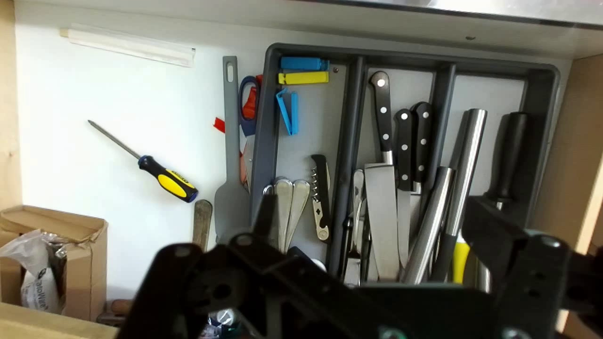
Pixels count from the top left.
A hand reaching in from which edge of the photo is more likely to knock the black handle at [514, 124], right or left?
right
Which side should I shove the black handle from, left or right, so it slides out of the frame across the more distant side edge?
right
